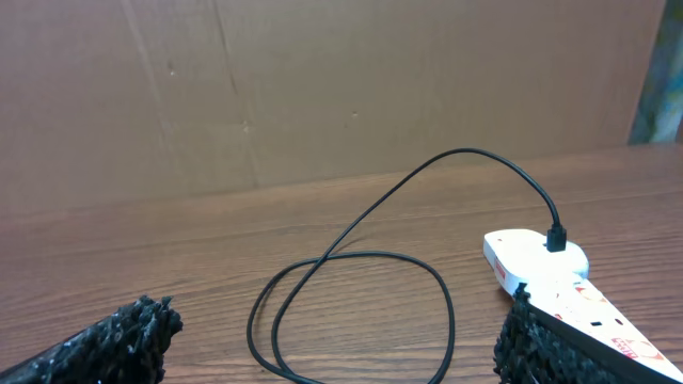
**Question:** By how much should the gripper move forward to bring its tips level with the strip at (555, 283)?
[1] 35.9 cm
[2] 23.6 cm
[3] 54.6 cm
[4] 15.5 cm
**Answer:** 4

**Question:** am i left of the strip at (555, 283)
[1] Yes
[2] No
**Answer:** 1

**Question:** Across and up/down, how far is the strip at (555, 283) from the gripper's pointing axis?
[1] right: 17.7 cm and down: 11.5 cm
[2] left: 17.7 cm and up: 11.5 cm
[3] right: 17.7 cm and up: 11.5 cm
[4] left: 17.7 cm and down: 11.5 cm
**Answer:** 1

